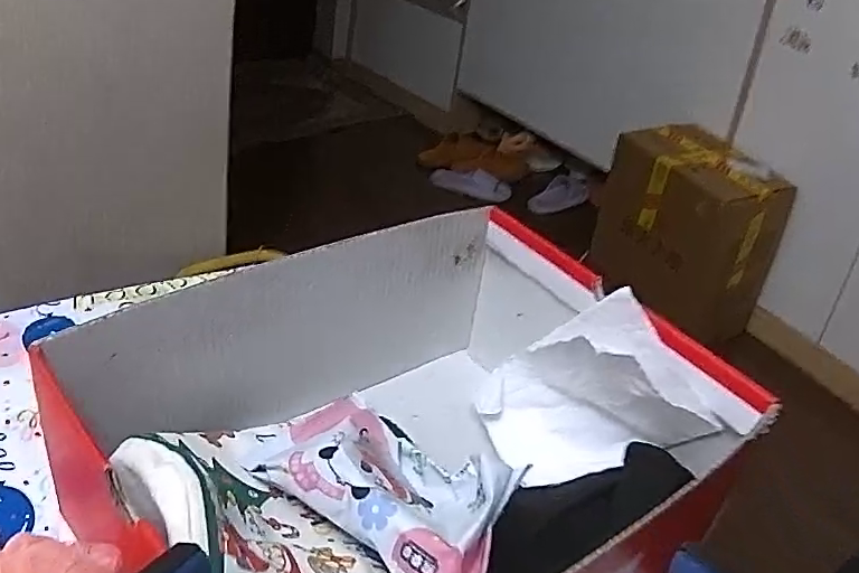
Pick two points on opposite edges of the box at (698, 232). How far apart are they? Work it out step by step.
Physical size ≈ 42.8 cm
Edges: (604, 195), (771, 262)
Size in the image = √((771 − 604)² + (262 − 195)²) = 180 px
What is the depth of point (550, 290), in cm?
47.5
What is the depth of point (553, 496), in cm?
39.2
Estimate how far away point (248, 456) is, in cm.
39.0
